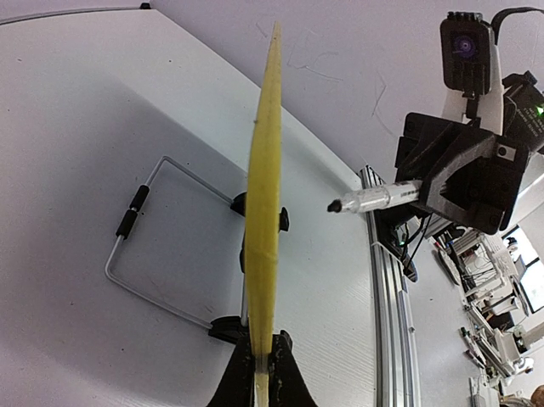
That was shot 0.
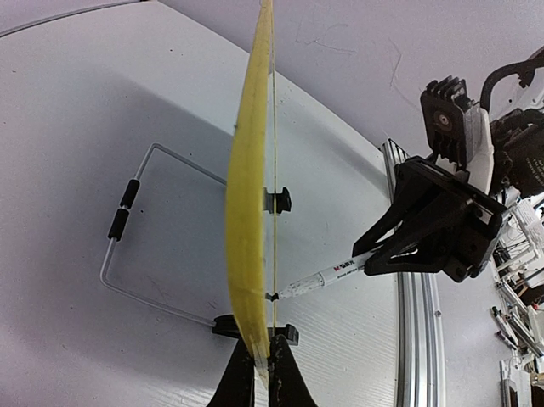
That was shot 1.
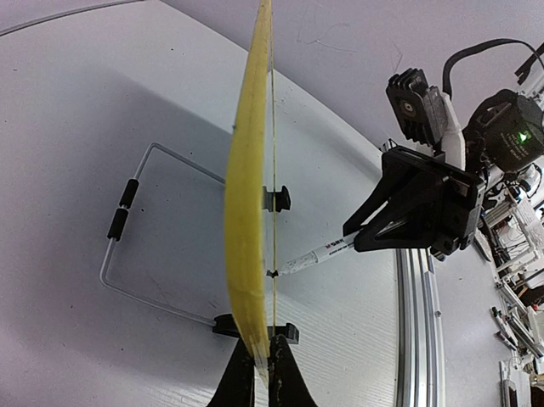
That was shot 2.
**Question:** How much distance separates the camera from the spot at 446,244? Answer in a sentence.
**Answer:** From the lens, the spot at 446,244 is about 0.208 meters away.

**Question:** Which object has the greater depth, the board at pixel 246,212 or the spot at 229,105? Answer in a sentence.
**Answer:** Out of the board at pixel 246,212 and the spot at 229,105, the one further from the camera is the spot at 229,105.

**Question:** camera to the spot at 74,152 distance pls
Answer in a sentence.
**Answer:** From the viewpoint of this photo, the spot at 74,152 is 0.240 meters away.

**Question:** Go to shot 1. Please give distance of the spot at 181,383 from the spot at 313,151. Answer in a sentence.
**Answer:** The segment joining the spot at 181,383 and the spot at 313,151 has a length of 0.396 meters.

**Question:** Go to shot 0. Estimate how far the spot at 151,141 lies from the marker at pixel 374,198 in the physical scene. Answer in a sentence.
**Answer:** Taking depth into account, the marker at pixel 374,198 and the spot at 151,141 are 0.285 meters apart.

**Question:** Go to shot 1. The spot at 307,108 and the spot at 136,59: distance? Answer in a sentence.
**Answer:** A straight line from the spot at 307,108 to the spot at 136,59 would be 0.352 meters long.

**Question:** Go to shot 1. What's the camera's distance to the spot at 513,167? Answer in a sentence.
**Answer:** The camera's distance to the spot at 513,167 comes out to 0.183 meters.

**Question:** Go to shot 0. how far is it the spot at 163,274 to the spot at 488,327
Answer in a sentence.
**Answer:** The spot at 488,327 lies at a distance from the spot at 163,274 of about 1.078 meters.

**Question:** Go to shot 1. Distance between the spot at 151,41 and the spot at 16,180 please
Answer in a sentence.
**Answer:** The spot at 151,41 and the spot at 16,180 are 0.360 meters apart.

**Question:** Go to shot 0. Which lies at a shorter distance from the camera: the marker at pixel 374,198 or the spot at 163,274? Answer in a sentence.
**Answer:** Checking the marker at pixel 374,198 against the spot at 163,274, the one with less depth is the marker at pixel 374,198.

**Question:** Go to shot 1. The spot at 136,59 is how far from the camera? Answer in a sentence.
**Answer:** The z-distance from the camera to the spot at 136,59 is 0.380 meters.

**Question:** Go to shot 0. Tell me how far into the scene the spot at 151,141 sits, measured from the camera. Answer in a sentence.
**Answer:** The distance between the lens and the spot at 151,141 is 0.319 meters.

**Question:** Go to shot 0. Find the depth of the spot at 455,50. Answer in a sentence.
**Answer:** Measured from the camera, the spot at 455,50 is 0.143 meters away.

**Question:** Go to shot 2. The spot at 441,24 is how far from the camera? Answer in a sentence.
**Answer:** The spot at 441,24 lies at roughly 0.474 meters from the camera.

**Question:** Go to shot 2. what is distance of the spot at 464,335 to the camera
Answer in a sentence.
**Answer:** From the look of it, the spot at 464,335 is 0.399 meters from the camera.

